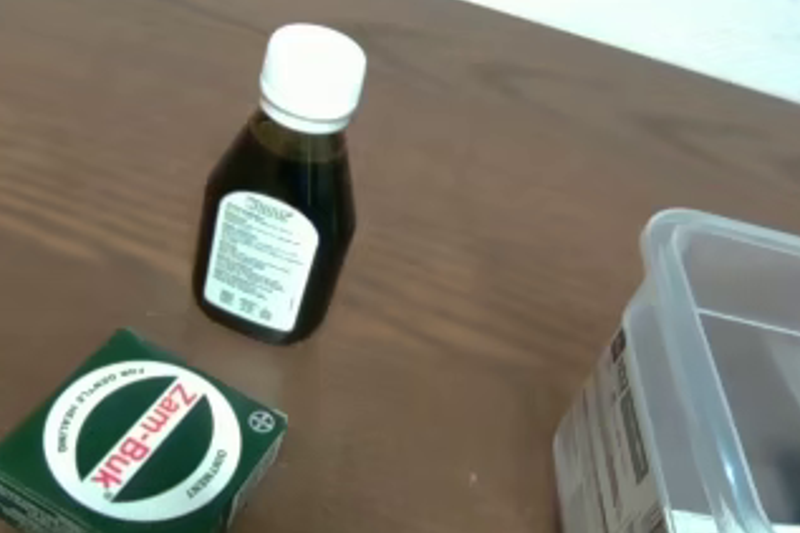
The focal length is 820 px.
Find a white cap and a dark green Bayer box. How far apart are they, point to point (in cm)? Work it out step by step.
White cap: at (314, 66), depth ≈ 24.1 cm
Dark green Bayer box: at (122, 471), depth ≈ 22.9 cm
Offset in the image plane ≈ 12.8 cm
Depth offset = 24.1 - 22.9 = 1.2 cm
Distance = √(offset in the image plane² + depth offset²) = √(12.8² + 1.2²) = 12.9 cm
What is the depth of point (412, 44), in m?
0.51
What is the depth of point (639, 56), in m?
0.58
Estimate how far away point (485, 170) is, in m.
0.43
